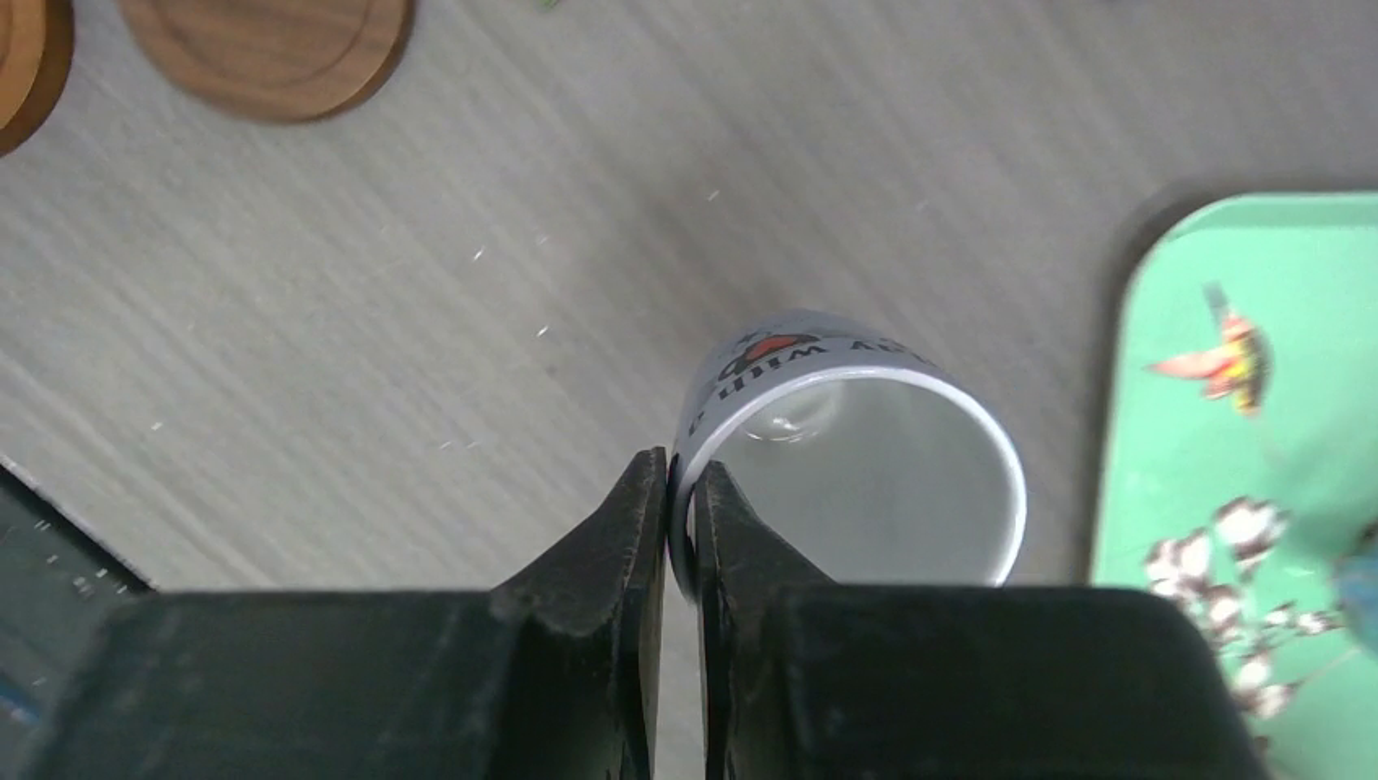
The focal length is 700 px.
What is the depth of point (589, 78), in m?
0.240
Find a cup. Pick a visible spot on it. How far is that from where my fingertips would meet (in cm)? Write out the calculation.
Where the fingertips would meet: pixel (678, 472), depth ≈ 14.9 cm
Cup: pixel (868, 455), depth ≈ 17.0 cm
Forward = object depth − fingertip depth = 17.0 − 14.9 = 2.1 cm
Right of the fingertips ≈ 4.6 cm
Down from the fingertips ≈ -0.2 cm
Distance = √(forward² + right² + down²) = √(2.1² + 4.6² + (-0.2)²) = 5.1 cm
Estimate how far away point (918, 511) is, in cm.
15.5
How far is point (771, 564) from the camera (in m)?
0.086
